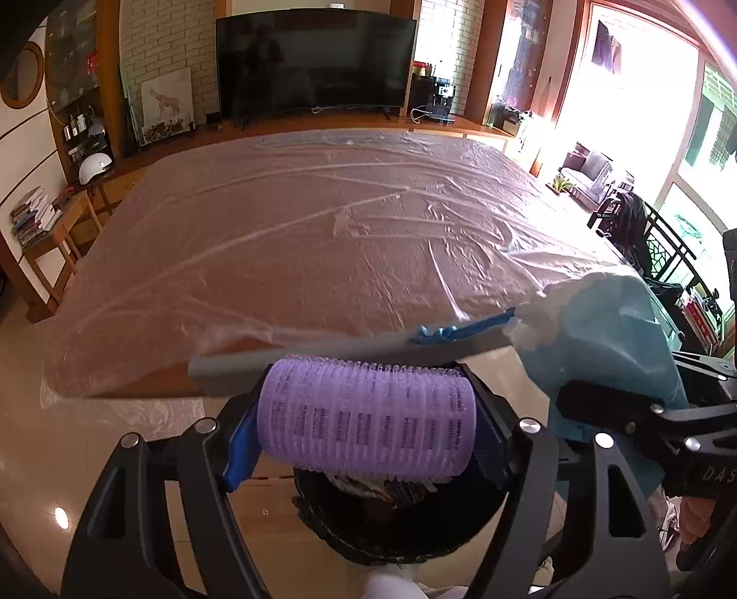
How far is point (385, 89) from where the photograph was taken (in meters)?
1.501

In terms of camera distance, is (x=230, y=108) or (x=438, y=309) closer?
(x=438, y=309)

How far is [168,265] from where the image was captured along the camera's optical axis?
0.199 m

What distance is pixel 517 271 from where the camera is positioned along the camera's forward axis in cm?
23.2

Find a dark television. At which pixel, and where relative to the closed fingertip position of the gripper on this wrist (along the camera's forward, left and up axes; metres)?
(316, 62), offset (1.114, 0.298, 1.487)

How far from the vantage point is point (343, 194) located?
0.286m

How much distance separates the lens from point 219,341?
159 mm

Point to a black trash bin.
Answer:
(395,525)

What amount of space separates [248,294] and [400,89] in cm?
197.8

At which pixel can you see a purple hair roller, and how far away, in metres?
[365,417], 0.080 metres

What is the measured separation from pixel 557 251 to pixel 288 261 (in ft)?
0.937

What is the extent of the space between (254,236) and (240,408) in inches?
7.14

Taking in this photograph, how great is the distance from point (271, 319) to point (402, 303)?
0.089 m

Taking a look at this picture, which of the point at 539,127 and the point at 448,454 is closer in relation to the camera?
the point at 448,454

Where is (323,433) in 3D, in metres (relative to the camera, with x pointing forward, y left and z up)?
(0.078, 0.013, -0.040)

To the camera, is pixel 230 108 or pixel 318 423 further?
pixel 230 108

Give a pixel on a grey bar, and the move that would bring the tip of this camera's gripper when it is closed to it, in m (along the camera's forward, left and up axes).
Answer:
[307, 350], offset (0.016, 0.030, 0.009)

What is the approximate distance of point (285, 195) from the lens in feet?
0.914

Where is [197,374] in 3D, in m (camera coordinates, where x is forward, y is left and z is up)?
(0.131, 0.091, -0.039)

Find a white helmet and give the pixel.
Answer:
[94,166]

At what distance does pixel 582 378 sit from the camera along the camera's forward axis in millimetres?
85

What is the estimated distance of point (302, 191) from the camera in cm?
28.6

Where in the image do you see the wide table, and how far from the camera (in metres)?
[300, 221], 0.248 metres
